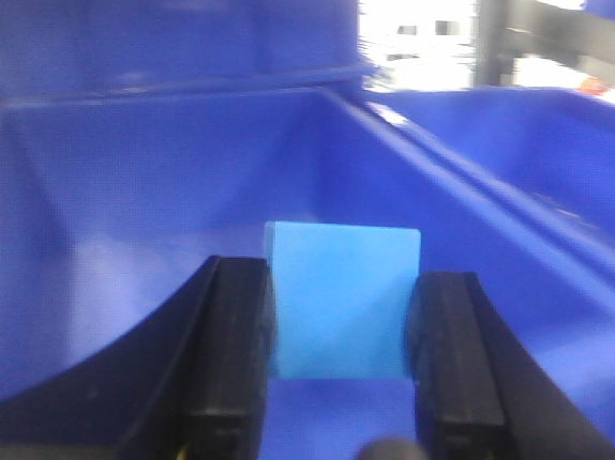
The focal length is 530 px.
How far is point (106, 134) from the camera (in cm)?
52.3
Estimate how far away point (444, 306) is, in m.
0.10
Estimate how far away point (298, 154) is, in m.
0.61
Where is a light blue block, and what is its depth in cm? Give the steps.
Position in the image: (344, 277)
Opposite edges: (336, 377), (343, 225)
Size in the image = √((343 - 336)² + (377 - 225)²) = 152 px
True size ≈ 3.4 cm
Distance = focal length · true size / size in the image = 530 · 3.4 / 152 = 11.9 cm
